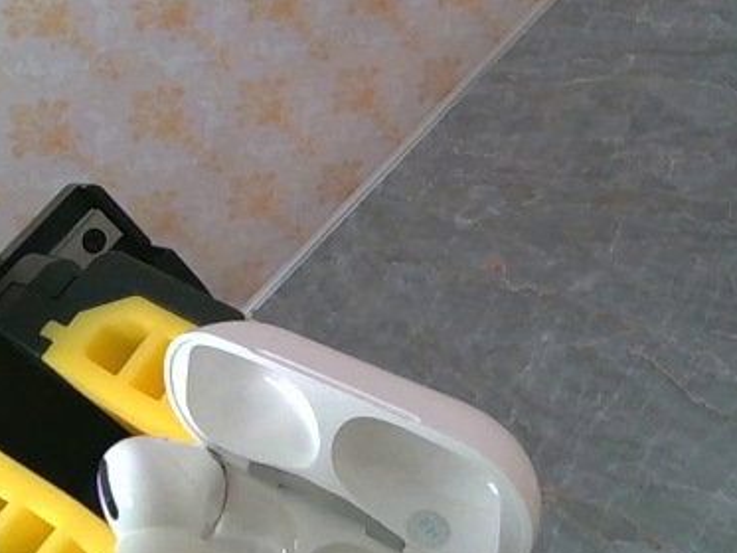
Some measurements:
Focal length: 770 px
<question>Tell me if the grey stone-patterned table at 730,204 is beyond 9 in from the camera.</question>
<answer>yes</answer>
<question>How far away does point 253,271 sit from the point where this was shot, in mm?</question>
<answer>about 789 mm</answer>
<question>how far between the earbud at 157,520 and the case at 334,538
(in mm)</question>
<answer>about 25 mm</answer>
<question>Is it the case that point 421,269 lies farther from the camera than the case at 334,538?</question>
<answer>yes</answer>
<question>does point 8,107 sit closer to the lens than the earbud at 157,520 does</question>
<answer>no</answer>
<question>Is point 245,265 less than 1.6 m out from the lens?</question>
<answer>yes</answer>
